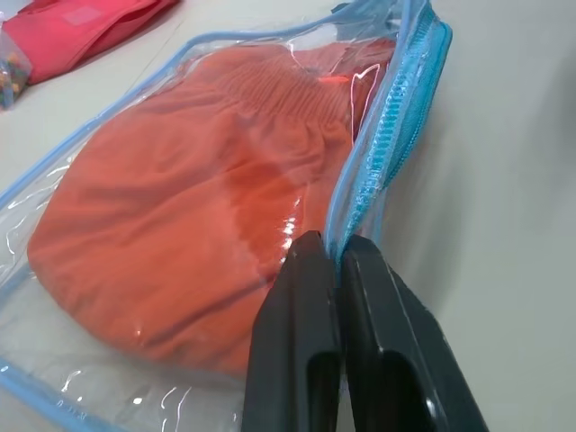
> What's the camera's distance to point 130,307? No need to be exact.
11 cm
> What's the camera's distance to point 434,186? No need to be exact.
18 cm
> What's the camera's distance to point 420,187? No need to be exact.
18 cm
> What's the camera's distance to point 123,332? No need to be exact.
11 cm
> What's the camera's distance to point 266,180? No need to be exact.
13 cm
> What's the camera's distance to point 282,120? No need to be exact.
15 cm
